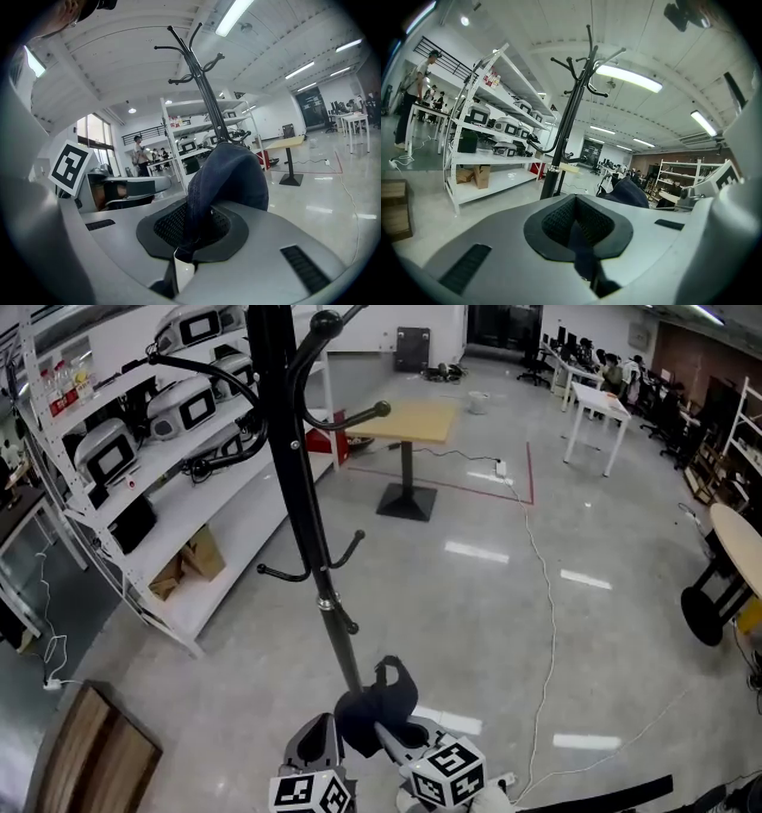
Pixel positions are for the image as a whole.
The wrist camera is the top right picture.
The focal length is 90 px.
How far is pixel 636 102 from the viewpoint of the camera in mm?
2014

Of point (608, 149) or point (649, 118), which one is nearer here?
point (649, 118)

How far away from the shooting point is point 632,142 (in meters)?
4.580

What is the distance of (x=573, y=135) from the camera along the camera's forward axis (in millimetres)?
5370

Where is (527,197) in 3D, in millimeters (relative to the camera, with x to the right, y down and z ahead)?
(-858, 874, 1458)

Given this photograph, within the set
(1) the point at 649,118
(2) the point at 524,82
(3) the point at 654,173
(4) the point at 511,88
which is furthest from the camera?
(3) the point at 654,173

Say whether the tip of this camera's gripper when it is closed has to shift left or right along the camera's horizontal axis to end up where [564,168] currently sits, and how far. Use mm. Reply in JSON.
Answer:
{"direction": "left", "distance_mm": 176}

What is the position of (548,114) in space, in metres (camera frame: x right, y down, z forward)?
(-0.670, -0.996, 2.301)

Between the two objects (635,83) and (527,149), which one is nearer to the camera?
(635,83)

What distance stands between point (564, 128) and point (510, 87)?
1.749 m

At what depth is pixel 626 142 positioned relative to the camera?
15.645 ft

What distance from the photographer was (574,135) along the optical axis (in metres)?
5.363

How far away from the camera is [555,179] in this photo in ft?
1.142

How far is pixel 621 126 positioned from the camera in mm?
3850

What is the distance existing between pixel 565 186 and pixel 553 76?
319.5 centimetres

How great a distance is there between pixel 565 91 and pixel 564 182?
2.852m

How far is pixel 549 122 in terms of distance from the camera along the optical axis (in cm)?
522.4

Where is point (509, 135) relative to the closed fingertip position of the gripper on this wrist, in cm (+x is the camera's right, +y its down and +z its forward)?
(-96.6, -28.9, 106.4)

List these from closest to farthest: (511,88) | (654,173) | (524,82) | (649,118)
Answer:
1. (524,82)
2. (511,88)
3. (649,118)
4. (654,173)

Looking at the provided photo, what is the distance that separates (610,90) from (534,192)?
3.051 m

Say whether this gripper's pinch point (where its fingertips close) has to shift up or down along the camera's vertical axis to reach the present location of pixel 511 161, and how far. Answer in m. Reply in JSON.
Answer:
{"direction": "down", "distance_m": 0.110}

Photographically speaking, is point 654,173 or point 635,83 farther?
point 654,173

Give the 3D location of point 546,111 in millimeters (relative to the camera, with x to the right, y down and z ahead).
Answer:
(-653, -993, 2066)

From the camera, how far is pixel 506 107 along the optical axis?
1083 millimetres

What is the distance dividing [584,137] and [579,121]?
0.988m

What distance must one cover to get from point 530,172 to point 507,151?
3.972 ft

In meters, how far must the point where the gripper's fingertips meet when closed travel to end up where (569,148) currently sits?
5.264
